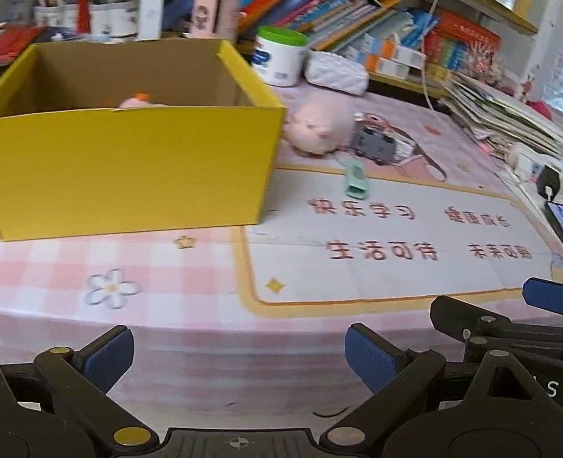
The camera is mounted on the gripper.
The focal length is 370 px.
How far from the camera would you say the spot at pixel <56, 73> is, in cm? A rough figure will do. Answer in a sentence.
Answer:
The spot at pixel <56, 73> is at a depth of 34 centimeters.
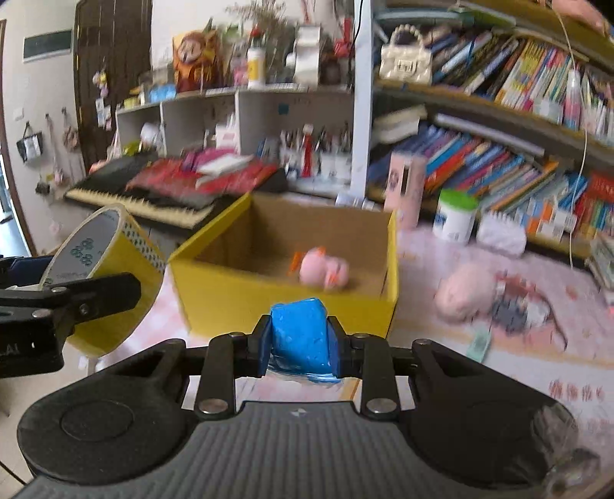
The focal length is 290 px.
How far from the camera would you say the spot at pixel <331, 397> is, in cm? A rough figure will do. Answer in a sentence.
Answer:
The spot at pixel <331, 397> is at a depth of 28 centimeters.
